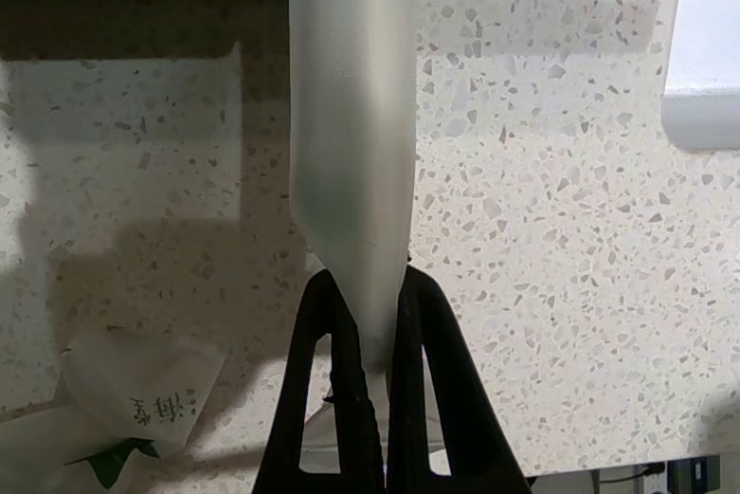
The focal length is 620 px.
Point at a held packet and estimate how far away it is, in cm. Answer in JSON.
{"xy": [353, 136], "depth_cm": 10.8}
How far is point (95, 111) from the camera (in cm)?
18.5
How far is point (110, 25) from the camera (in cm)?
17.8
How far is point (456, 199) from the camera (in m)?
0.209
